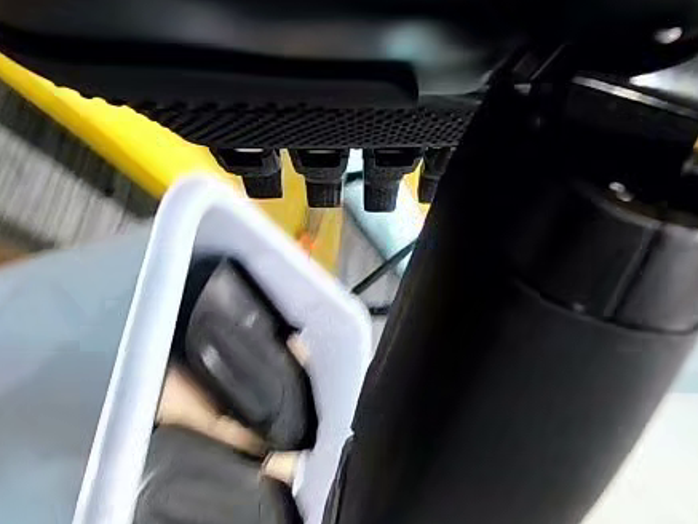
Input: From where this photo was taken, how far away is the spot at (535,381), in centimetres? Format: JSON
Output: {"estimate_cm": 7.5}
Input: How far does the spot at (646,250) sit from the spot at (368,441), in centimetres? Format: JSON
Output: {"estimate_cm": 6.1}
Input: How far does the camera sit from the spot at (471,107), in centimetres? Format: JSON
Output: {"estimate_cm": 7.4}
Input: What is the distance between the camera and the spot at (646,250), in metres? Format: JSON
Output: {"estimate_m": 0.060}
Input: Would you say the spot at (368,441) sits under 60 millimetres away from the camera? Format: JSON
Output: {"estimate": false}
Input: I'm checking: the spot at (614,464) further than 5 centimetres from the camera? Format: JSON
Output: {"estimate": true}
